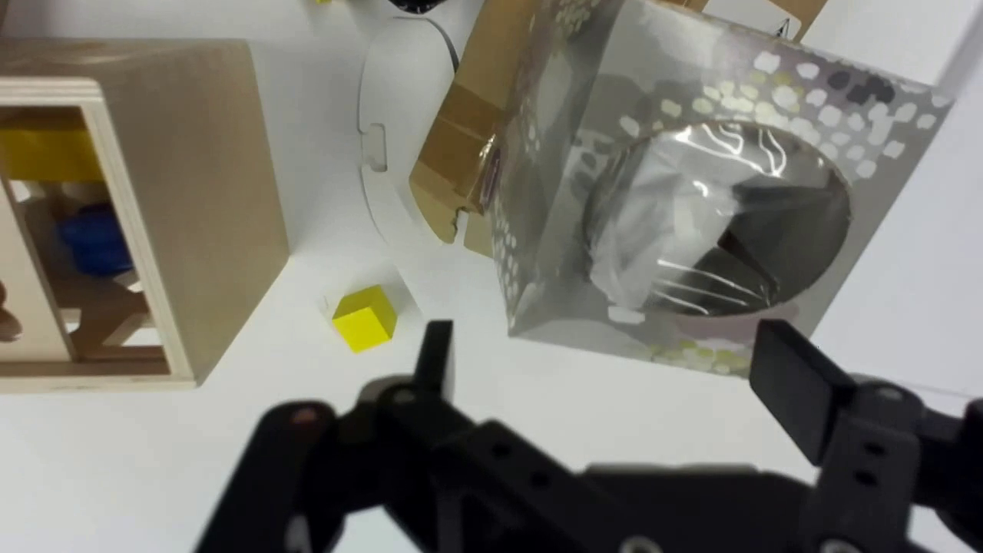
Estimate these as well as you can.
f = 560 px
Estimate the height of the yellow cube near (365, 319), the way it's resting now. It's 1.1 inches tall.
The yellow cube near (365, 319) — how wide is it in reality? I'd estimate 1.5 inches.
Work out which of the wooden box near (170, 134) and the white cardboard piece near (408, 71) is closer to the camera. The wooden box, I think.
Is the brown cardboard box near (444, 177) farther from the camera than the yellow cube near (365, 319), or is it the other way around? The yellow cube lies farther out.
